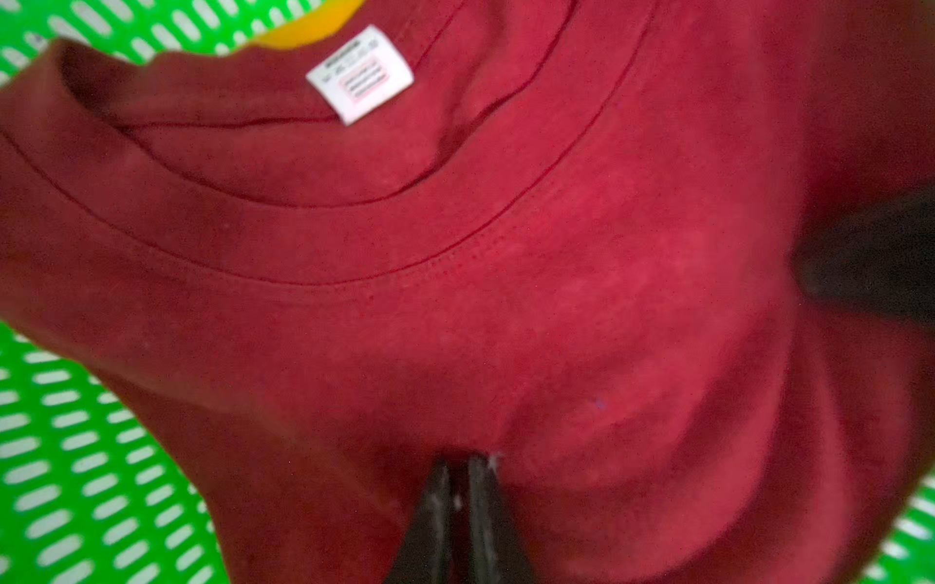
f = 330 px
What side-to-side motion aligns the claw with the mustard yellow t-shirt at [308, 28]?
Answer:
5.2 cm to the left.
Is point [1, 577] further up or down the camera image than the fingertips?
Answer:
Down.
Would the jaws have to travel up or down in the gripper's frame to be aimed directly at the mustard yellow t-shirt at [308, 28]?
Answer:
Up.
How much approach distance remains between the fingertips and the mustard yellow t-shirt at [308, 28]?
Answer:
7.3 cm.
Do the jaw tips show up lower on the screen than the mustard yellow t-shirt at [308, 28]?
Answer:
Yes.
